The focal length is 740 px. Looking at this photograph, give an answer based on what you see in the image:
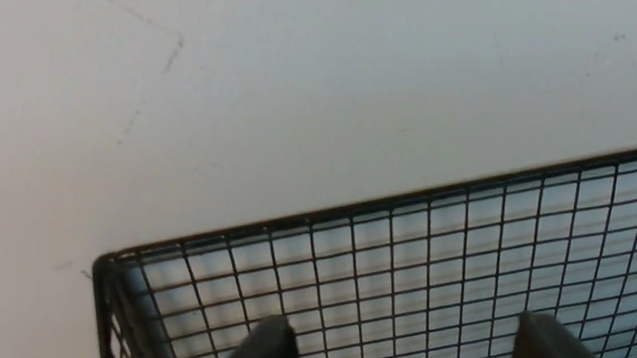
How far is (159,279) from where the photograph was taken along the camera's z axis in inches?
9.23

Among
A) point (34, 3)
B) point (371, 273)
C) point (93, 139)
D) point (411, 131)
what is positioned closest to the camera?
point (34, 3)

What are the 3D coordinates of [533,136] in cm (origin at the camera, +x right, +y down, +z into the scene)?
(6.9, -1.4, 23.1)

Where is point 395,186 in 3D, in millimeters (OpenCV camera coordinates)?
(24, 2, 232)

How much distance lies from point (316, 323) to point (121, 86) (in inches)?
4.75

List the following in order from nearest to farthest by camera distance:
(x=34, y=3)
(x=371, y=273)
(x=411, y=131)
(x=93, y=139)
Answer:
(x=34, y=3) → (x=93, y=139) → (x=411, y=131) → (x=371, y=273)

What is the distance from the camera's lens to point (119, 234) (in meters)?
0.221

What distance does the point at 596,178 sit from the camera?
24.4 centimetres

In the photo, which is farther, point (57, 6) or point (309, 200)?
point (309, 200)

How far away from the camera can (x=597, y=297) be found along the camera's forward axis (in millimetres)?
302

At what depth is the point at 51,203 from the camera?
20.9cm

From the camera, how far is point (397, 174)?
0.230 metres

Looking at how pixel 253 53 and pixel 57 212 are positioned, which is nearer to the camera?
pixel 253 53

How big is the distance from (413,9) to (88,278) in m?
0.125

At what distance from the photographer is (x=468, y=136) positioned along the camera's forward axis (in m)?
0.226

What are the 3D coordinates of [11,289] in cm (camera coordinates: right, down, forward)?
(-8.9, 3.2, 22.7)

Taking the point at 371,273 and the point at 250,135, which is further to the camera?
the point at 371,273

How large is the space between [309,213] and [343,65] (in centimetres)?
5.3

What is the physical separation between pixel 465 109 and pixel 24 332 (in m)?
0.152

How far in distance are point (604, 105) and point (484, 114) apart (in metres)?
0.042

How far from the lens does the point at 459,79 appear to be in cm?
21.1

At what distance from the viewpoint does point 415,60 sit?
203mm

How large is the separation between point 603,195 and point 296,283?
4.49 inches
